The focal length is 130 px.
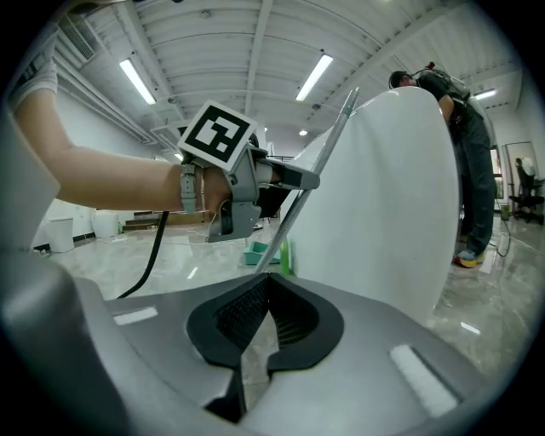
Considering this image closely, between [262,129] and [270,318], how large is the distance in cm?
357.7

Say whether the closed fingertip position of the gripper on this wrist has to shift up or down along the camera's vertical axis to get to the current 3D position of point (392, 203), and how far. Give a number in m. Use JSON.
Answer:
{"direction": "up", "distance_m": 0.075}

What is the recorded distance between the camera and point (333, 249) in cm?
32.6

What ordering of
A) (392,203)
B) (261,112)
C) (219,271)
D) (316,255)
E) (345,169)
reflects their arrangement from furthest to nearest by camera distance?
(261,112)
(219,271)
(316,255)
(345,169)
(392,203)

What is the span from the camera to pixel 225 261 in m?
0.775

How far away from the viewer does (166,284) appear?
19.01 inches

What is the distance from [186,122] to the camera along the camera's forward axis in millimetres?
2389

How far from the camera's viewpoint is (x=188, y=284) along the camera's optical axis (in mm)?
511

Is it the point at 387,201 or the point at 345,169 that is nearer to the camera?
the point at 387,201

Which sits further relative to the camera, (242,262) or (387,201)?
(242,262)

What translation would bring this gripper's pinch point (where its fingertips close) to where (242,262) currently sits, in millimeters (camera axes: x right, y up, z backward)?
(-180, -235, -653)

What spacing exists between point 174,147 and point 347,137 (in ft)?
16.851

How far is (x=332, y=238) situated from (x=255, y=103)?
3.459 m

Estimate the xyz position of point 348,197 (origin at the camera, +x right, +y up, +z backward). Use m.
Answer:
(0.170, 0.041, -0.262)

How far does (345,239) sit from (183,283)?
2.337 ft

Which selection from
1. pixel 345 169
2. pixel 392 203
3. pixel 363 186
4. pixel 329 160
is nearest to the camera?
pixel 392 203

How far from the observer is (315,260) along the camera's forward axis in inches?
16.38

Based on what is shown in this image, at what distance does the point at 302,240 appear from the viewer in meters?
0.499

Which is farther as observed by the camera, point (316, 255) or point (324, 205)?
point (316, 255)

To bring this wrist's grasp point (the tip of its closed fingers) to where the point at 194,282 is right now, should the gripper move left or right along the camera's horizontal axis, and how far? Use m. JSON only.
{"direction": "left", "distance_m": 0.376}

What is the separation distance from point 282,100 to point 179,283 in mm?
3598

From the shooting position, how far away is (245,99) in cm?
224.5

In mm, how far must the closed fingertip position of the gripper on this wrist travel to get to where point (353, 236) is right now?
238

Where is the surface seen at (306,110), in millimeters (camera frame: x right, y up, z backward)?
(860, 2719, -2698)

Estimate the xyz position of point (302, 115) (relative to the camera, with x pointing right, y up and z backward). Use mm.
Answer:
(813, 2724, -2907)

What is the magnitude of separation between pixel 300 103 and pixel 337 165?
132.89 inches

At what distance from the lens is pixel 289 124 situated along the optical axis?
3.074m
